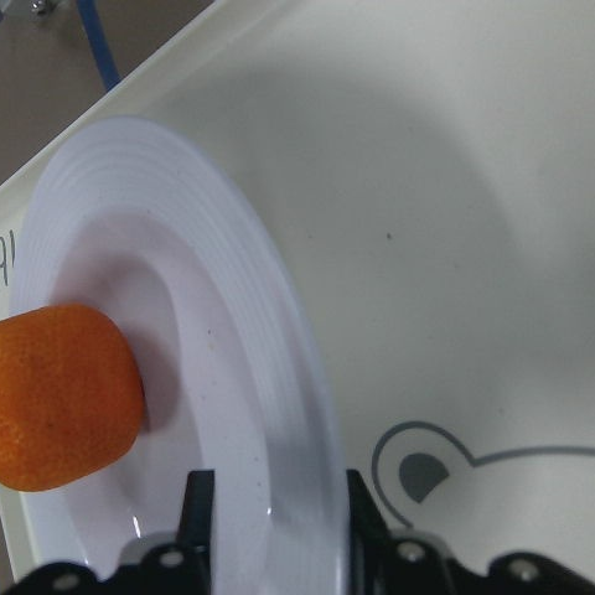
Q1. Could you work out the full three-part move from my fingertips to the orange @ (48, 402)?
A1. Left: 8.0 cm, up: 1.1 cm, forward: 6.0 cm.

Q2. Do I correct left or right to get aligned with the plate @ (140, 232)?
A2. Left.

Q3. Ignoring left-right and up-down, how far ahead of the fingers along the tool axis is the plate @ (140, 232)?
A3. 5.9 cm.

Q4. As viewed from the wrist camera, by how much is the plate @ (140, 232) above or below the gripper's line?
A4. Up: 7.5 cm.

